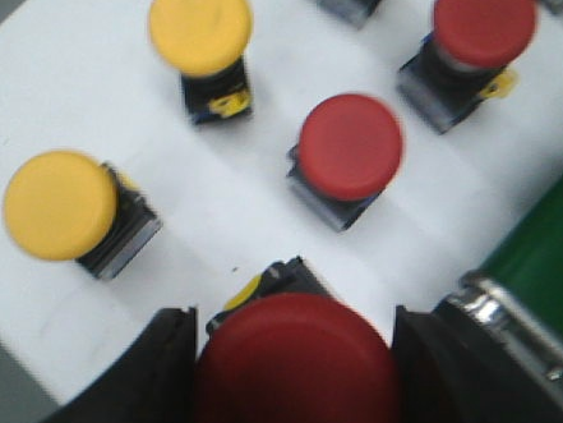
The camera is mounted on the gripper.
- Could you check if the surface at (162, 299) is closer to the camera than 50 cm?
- Yes
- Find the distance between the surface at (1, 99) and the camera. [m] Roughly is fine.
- 0.30 m from the camera.
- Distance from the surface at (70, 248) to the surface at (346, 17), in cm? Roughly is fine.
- Close to 17 cm.
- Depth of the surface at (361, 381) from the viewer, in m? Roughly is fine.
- The surface at (361, 381) sits about 0.11 m away.
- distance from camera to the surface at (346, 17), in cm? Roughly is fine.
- Close to 30 cm.
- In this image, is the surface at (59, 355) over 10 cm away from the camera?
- Yes
